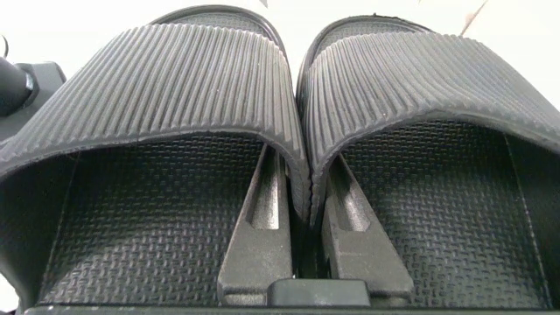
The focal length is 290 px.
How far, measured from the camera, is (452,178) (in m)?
0.12

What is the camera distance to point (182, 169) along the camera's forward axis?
11.0 centimetres

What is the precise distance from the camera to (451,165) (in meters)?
0.12

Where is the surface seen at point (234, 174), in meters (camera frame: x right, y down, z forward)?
(-0.018, 0.007, 0.112)

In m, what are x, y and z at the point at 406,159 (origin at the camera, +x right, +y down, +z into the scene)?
(0.054, 0.002, 0.121)

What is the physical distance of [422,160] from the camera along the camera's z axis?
121mm

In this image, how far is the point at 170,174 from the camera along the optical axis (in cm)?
10.7

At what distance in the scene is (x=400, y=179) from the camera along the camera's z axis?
117 mm

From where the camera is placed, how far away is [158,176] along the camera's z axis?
10.6 centimetres

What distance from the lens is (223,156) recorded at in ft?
0.38

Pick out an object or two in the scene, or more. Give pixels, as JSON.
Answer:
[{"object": "black slippers", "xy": [219, 96]}]
